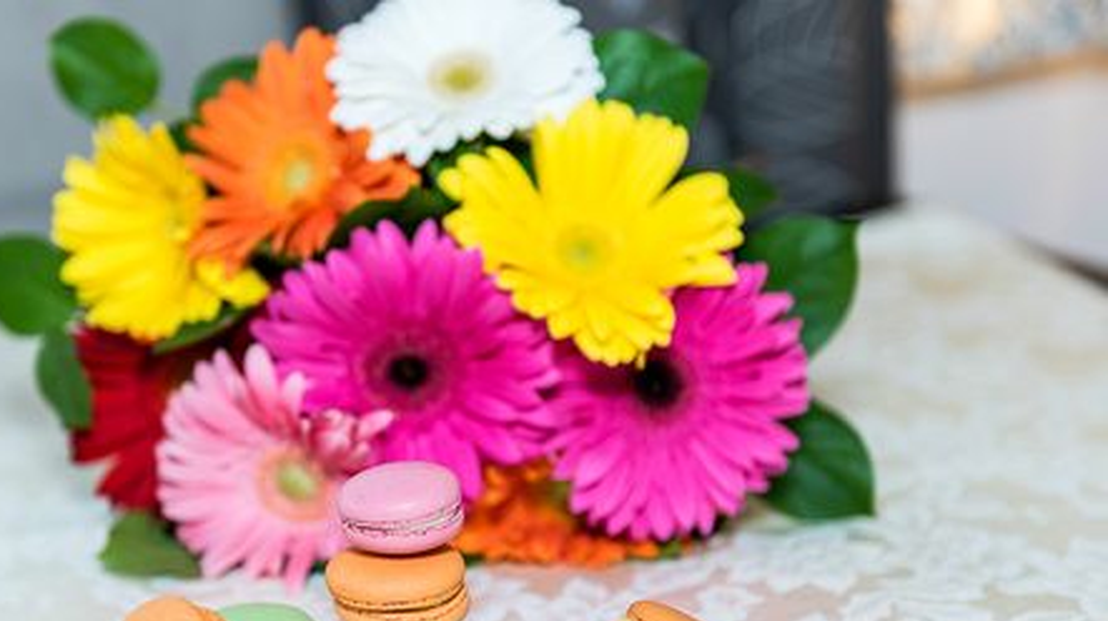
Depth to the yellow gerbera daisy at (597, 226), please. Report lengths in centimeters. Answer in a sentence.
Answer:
Seen from the camera, the yellow gerbera daisy at (597, 226) lies at a depth of 82.5 cm.
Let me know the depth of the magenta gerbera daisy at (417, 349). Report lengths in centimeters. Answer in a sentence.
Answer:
In this image, the depth of the magenta gerbera daisy at (417, 349) is roughly 84.7 cm.
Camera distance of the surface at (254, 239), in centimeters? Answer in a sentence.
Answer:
The camera sees the surface at (254, 239) at a depth of 85.7 cm.
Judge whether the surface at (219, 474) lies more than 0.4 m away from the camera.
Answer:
yes
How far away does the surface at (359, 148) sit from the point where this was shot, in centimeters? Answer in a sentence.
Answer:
The camera sees the surface at (359, 148) at a depth of 85.6 cm.
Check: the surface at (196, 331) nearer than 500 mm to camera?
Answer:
no
